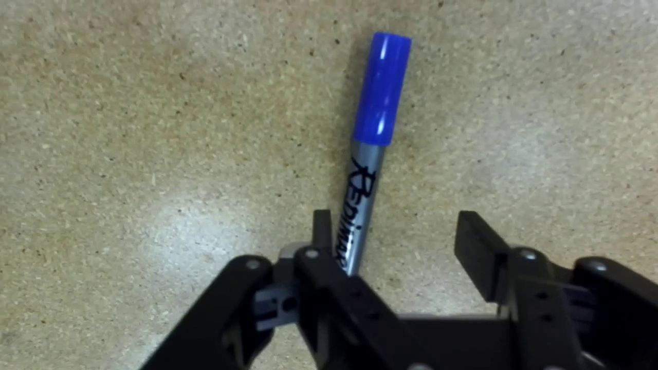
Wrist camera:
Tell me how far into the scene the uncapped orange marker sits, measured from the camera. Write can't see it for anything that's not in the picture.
can't see it
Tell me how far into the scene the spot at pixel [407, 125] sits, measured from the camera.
18.4 cm
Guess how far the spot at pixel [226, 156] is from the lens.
18.7 cm
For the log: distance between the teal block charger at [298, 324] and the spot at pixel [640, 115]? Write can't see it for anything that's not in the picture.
can't see it
